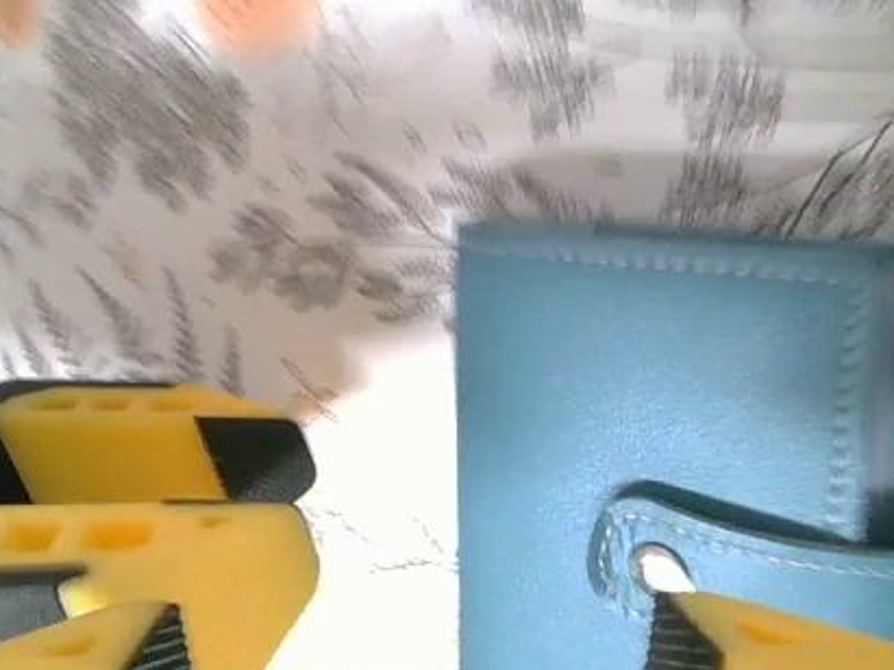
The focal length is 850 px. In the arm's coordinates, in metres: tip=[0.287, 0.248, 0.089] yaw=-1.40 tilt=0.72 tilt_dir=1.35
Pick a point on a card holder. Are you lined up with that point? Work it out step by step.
Card holder: at (723, 405)
Going straight down, the gripper lands at: (637, 479)
Error right in the picture ~ 0.014 m
Error up in the picture ~ 0.014 m
Picture right, in the arm's axes = (cos(yaw), sin(yaw)) = (cos(-1.40), sin(-1.40)) = (0.170, -0.985)
Picture up, in the arm's axes = (-sin(yaw), cos(yaw)) = (0.985, 0.170)
Move = error right * picture right + error up * picture up = 0.014 * (0.170, -0.985) + 0.014 * (0.985, 0.170) = (0.016, -0.011) m
Target = tip + move = (0.287, 0.248) + (0.016, -0.011) = (0.303, 0.237) m
Distance to move = sqrt(0.016**2 + (-0.011)**2) = 0.019 m
Lined up (within 0.02 m)? 0.019 < 0.02, so yes
